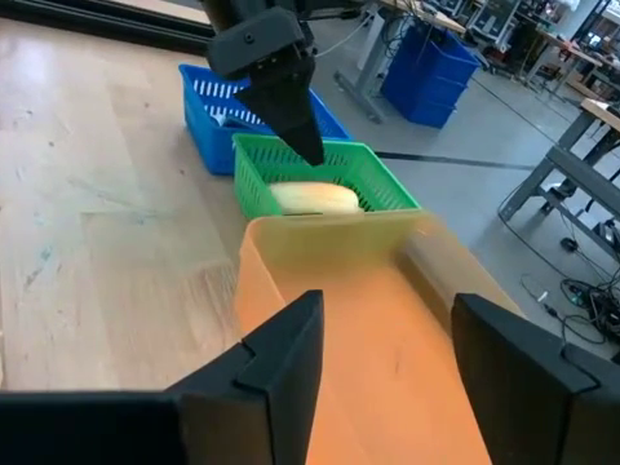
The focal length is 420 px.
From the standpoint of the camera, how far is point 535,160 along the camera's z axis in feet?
11.814

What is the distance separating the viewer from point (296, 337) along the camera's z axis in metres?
0.077

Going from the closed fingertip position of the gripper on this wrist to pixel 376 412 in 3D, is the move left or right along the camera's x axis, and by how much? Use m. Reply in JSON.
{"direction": "right", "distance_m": 0.024}

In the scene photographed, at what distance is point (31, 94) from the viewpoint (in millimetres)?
389

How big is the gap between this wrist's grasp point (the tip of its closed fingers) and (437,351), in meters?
0.250

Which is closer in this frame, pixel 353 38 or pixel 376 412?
pixel 376 412

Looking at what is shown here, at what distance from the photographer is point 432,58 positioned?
2833 mm

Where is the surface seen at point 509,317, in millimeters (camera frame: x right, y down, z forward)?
(42, 18, 83)

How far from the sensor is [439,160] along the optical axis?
9.336 feet

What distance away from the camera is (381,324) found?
1.092 feet

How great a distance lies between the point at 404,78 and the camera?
10.083 feet

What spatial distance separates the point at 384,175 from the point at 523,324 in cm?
33.7

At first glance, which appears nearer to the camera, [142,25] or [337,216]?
[337,216]

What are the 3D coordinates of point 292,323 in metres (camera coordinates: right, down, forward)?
(-0.003, 0.018, 0.084)

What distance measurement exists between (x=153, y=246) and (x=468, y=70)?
10.341 feet

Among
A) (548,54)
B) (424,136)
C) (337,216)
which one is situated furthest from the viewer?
(548,54)

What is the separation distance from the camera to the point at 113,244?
301mm

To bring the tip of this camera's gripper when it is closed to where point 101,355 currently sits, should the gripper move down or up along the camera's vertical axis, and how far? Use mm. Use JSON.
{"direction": "down", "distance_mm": 50}

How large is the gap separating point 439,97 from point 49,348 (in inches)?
126.39

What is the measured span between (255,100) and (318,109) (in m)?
0.194

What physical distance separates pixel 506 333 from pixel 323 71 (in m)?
3.408

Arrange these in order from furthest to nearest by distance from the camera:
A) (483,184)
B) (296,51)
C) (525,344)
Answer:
(483,184) > (296,51) > (525,344)

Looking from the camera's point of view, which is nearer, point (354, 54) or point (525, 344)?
point (525, 344)

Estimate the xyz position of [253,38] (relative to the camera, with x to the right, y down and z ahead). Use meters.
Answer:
(-0.031, -0.108, 0.234)

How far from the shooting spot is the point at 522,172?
334.9cm

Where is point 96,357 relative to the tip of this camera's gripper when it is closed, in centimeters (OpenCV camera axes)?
(-13.8, 5.0, 13.3)

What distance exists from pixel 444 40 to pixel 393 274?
3024 mm
